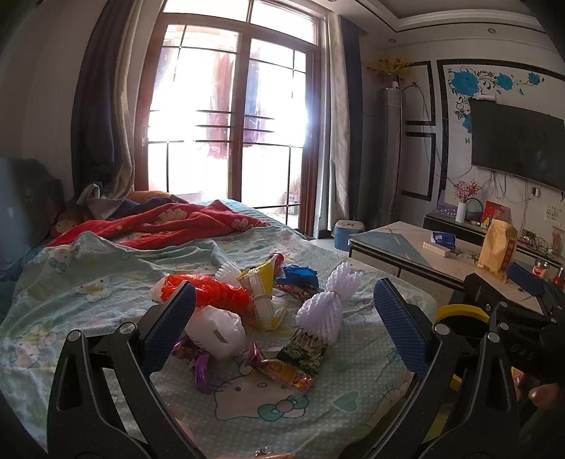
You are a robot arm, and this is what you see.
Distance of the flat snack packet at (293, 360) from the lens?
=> 0.207m, roughly.
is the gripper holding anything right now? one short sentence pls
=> No, the gripper is open and nothing is held between its fingers.
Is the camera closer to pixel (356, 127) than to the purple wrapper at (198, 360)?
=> no
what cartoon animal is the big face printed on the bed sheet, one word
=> Cat
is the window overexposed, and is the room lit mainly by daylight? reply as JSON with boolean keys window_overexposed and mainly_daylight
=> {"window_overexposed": true, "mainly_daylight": true}
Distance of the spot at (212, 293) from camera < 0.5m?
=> yes
